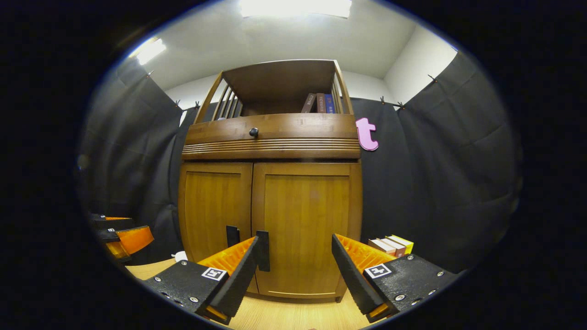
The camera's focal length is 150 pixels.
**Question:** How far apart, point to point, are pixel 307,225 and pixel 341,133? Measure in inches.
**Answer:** approximately 12 inches

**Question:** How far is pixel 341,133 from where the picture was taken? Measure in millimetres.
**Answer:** approximately 384 millimetres

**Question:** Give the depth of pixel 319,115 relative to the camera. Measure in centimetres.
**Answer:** approximately 41 centimetres

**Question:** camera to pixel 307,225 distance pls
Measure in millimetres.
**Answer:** approximately 345 millimetres

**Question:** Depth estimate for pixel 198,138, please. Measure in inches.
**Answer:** approximately 17 inches

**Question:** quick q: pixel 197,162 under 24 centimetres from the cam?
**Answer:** no

